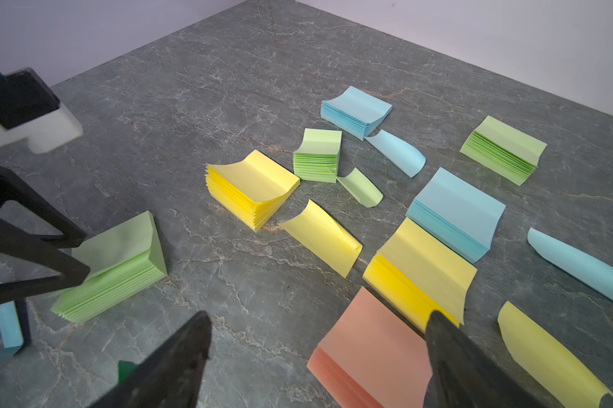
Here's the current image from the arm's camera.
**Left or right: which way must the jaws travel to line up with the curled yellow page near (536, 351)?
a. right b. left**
a. right

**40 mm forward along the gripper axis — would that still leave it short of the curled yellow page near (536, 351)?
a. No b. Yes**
b. Yes

